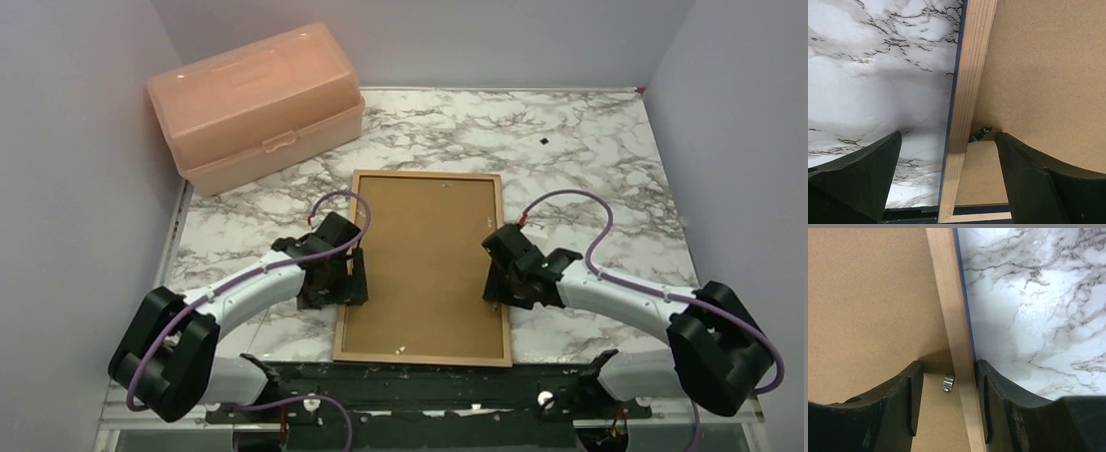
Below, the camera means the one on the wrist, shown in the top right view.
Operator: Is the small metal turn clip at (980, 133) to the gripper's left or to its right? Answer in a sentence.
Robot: With the gripper as reference, the small metal turn clip at (980, 133) sits to the right.
